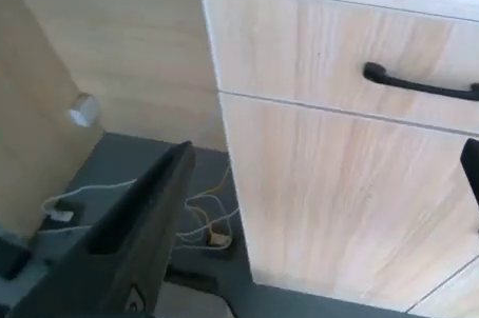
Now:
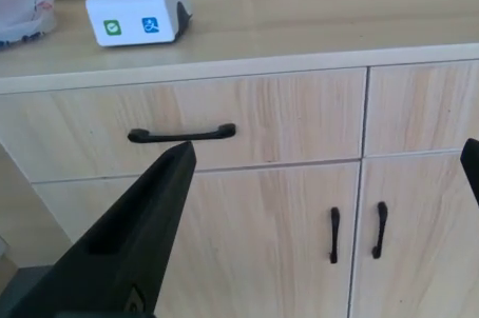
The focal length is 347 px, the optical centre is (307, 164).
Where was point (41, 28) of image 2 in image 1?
out of view
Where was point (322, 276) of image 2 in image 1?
[457, 243]
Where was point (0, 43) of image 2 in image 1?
out of view
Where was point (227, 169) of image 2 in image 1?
[443, 128]
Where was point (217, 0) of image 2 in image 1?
out of view
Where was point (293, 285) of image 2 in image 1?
[418, 243]
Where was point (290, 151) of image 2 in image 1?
out of view
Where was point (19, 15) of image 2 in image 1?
out of view
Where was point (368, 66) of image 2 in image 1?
out of view
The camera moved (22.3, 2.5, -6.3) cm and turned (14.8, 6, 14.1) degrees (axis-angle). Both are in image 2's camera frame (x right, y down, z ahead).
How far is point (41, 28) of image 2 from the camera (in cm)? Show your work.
Match in image 1: out of view, so can't triangulate
Depth: about 47.7 cm
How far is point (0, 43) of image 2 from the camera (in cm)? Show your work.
Match in image 1: out of view, so can't triangulate
Depth: about 43.6 cm
